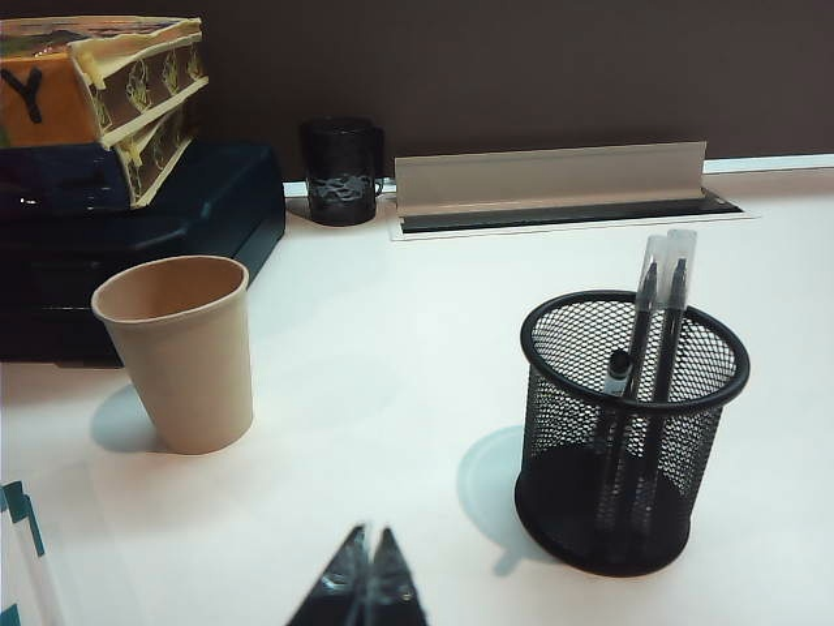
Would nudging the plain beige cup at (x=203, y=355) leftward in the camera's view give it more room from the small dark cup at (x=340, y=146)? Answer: yes
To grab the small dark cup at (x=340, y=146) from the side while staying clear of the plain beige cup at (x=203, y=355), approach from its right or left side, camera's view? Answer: right
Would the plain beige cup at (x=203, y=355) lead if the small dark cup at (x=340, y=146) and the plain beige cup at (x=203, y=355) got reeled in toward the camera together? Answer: yes
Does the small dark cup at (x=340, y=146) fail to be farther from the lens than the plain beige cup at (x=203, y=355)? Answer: no
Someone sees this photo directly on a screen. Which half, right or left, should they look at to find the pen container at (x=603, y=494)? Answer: right
